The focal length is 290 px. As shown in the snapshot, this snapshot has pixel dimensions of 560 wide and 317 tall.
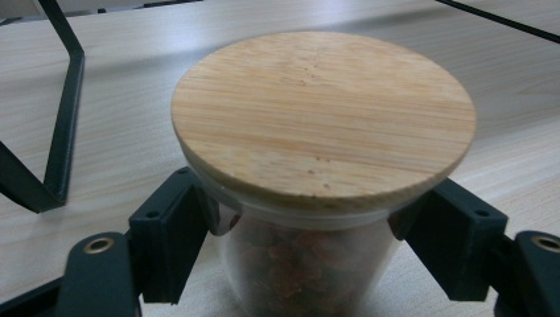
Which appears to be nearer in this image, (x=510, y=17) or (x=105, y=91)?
(x=105, y=91)

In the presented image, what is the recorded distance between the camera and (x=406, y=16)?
46.5 cm

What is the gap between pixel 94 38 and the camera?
0.404m

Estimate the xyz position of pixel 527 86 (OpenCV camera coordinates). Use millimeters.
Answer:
(266, -78, 306)

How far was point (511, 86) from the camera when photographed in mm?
306

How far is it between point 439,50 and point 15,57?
54.2cm

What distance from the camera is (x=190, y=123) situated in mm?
65

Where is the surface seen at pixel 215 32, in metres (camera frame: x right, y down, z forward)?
(-0.094, -0.186, 0.420)

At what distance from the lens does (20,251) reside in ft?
0.573

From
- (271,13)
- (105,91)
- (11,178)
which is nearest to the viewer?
(11,178)

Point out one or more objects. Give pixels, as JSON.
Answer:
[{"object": "jar", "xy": [311, 264]}]

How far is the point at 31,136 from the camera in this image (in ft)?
0.825

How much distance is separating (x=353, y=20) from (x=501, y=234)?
1.502ft

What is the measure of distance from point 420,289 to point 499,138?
16.8cm

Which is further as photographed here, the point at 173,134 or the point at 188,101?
the point at 173,134

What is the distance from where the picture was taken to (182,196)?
0.077m

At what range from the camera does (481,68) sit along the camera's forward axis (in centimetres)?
33.6

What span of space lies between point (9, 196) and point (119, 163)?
0.071 m
